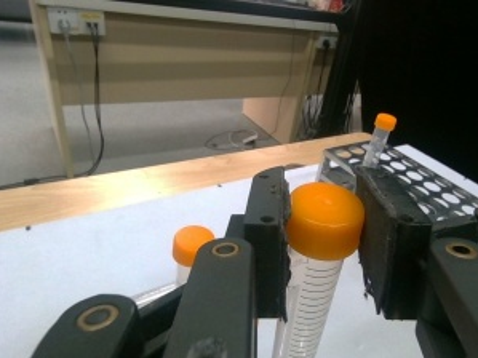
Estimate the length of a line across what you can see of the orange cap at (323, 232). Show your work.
Actual size ≈ 2.0 cm
Edge pixels: (319, 259), (331, 184)
Size in pixels = sqrt((331 - 319)^2 + (259 - 184)^2) = 76 px
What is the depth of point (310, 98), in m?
1.918
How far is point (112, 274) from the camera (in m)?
0.295
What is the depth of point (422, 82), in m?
1.258
